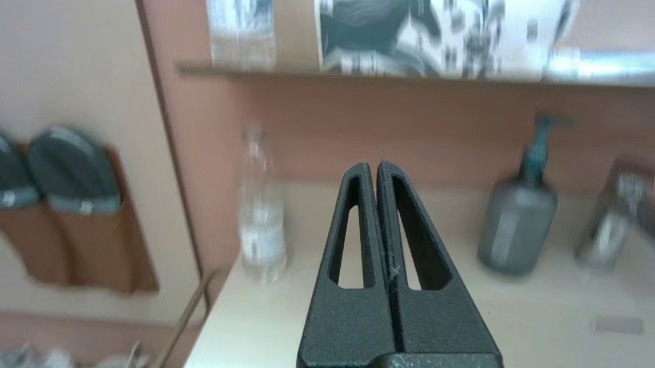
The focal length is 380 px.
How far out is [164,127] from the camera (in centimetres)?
55.9

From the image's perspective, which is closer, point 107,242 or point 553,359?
point 553,359

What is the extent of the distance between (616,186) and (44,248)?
2.997 feet

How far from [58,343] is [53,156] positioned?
1.914ft

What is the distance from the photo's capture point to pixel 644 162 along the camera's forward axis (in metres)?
0.508

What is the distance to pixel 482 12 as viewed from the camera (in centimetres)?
34.8

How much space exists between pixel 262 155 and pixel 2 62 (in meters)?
0.378

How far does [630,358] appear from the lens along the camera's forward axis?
47.9 cm

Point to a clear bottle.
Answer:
[262, 221]

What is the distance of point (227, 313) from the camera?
1.717 ft

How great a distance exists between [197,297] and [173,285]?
173 mm

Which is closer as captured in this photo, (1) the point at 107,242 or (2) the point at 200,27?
(2) the point at 200,27

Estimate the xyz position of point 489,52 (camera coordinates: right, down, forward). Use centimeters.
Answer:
(15.5, -12.7, 36.4)

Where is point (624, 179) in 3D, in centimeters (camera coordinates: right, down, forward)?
(36.3, -0.5, 45.3)

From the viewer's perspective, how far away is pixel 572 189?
0.538 m

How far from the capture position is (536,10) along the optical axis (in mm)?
338

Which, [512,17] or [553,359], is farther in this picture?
[553,359]

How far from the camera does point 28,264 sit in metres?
0.737
